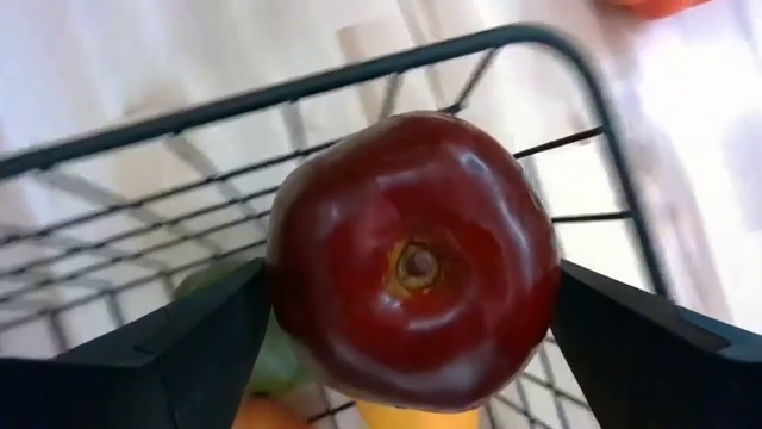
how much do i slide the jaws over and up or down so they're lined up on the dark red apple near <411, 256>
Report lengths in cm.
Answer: 0.3 cm to the left; 1.7 cm up
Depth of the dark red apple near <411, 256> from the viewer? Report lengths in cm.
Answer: Roughly 8.4 cm
